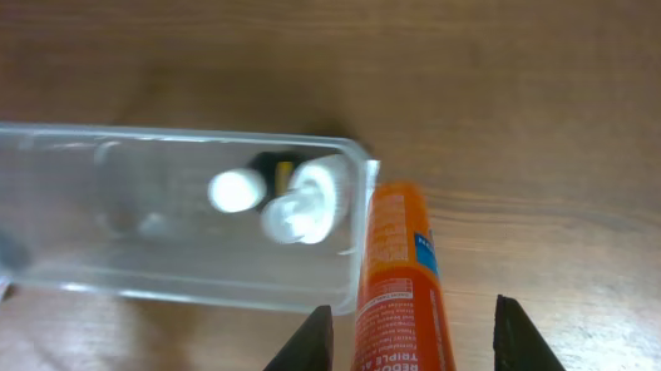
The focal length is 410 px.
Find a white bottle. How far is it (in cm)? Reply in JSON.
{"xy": [301, 216], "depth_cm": 27.3}
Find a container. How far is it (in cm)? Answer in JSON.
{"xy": [112, 228], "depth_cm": 43.1}
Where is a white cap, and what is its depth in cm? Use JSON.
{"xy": [237, 187], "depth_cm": 28.5}
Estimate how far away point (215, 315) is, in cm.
43.0
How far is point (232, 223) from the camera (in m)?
0.41
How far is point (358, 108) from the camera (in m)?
0.38
